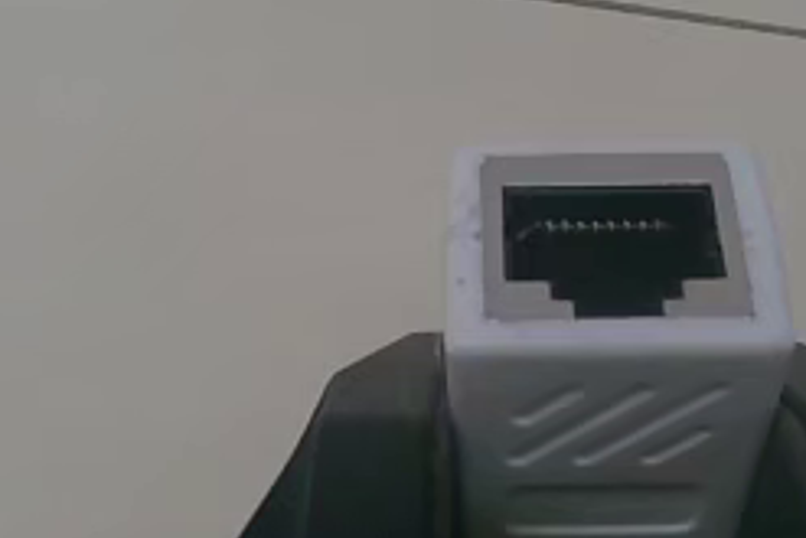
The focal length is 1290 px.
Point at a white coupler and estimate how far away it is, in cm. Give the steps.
Position in the image: (611, 343)
Edge pixels: (448, 391), (778, 391)
Size in the image = 778 - 448 = 330 px
Real size ≈ 2.0 cm
Depth = focal length * real size / size in the image = 1290 * 2.0 / 330 = 7.8 cm
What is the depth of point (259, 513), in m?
0.071
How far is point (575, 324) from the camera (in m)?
0.076
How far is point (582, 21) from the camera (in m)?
0.144
